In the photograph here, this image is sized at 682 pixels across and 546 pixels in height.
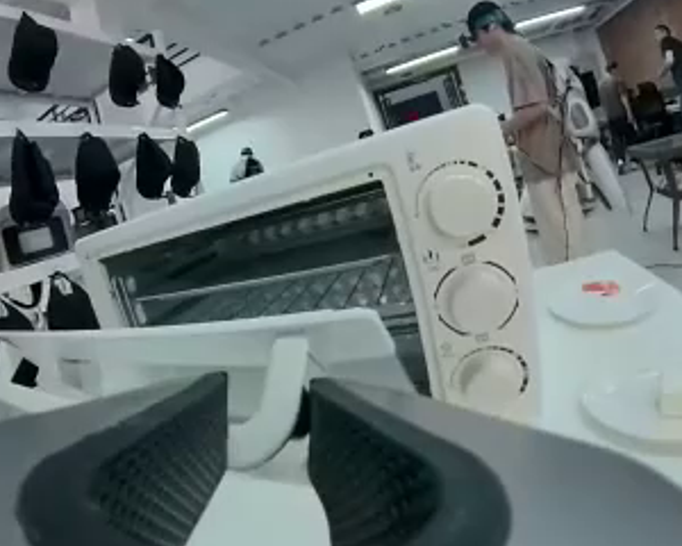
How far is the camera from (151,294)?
35.3cm

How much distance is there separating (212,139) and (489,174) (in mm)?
5020

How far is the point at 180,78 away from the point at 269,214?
1468mm

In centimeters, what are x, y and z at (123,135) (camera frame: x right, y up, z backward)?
(-79.5, 48.9, -102.6)

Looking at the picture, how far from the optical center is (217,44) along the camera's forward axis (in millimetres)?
2726

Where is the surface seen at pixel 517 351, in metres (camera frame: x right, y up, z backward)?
(0.118, -0.055, -0.228)

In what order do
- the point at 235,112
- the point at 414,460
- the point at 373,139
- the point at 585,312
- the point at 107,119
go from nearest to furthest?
1. the point at 414,460
2. the point at 373,139
3. the point at 585,312
4. the point at 107,119
5. the point at 235,112

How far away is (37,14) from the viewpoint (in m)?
0.639

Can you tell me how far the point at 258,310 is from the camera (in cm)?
31.9

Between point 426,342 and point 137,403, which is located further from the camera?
point 426,342

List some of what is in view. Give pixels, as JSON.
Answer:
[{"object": "bar", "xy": [269, 406]}]

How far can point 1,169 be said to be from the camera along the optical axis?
2.793 feet

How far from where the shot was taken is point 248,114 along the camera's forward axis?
4.331 metres

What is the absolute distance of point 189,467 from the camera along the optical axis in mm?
89

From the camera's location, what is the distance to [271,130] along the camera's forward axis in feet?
14.400

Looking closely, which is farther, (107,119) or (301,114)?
(301,114)

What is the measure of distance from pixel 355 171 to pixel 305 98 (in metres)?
4.696

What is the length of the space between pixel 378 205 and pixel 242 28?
3.876 meters
